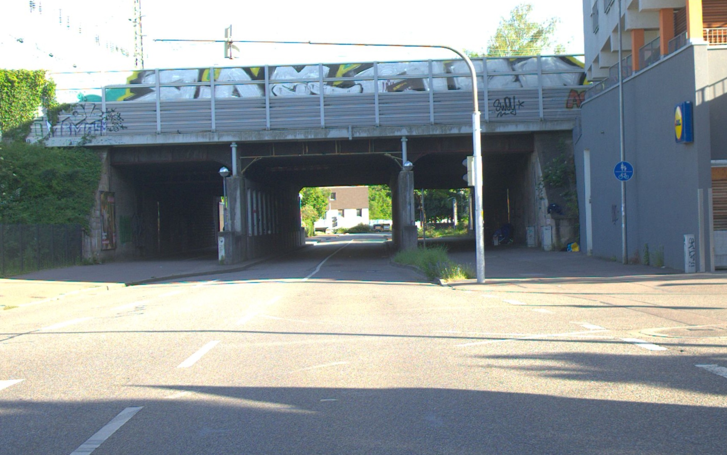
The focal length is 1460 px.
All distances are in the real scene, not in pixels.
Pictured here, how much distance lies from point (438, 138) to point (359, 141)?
12.3 feet

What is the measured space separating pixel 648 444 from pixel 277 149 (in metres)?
59.6

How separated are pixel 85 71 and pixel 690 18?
1391 inches

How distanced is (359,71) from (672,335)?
49932mm

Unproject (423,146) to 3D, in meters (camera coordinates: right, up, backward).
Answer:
(2.83, 3.80, -68.57)

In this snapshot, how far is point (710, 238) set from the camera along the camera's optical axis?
1407 inches

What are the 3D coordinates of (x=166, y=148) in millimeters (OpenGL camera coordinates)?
(-9305, 3707, -68765)

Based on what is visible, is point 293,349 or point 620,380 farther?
point 293,349

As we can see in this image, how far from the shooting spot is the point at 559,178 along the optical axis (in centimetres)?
6333

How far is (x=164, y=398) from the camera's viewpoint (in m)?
12.5

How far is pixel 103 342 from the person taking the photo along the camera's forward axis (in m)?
19.3

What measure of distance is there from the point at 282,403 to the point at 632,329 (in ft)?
27.2

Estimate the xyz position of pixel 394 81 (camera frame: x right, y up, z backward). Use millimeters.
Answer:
(1433, 6639, -66801)

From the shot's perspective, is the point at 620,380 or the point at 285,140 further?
the point at 285,140

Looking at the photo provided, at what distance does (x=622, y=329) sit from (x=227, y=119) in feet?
161

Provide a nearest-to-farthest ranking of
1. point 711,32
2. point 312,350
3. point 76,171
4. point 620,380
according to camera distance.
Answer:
point 620,380 → point 312,350 → point 711,32 → point 76,171

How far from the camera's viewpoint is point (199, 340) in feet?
61.5

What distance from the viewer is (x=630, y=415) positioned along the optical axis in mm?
10947

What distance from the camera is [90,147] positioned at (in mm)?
66980

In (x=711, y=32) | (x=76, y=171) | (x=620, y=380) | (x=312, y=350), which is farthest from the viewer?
(x=76, y=171)

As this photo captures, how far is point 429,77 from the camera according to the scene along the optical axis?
66.7 m

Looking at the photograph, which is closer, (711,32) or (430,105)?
(711,32)

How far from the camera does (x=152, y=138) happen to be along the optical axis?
66744 mm
